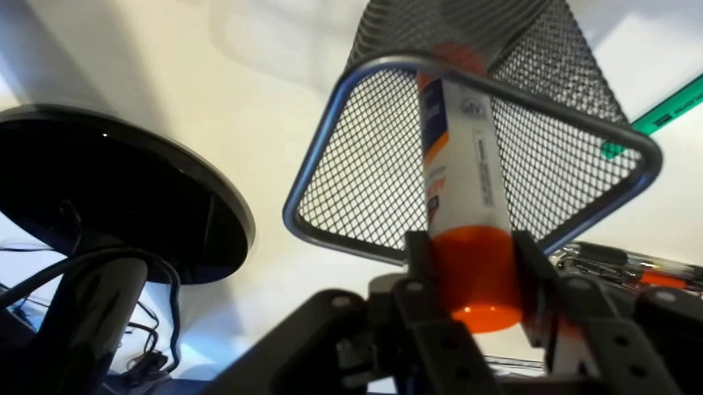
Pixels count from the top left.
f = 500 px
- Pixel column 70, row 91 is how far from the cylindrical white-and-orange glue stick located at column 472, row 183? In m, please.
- around 0.255 m
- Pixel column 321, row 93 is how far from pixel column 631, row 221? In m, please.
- around 0.228 m
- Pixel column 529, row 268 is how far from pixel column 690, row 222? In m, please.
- around 0.259 m
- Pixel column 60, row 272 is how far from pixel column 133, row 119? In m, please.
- around 0.098 m
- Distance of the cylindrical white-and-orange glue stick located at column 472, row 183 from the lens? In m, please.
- around 0.157 m
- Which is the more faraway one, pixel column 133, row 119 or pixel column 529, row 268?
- pixel column 133, row 119
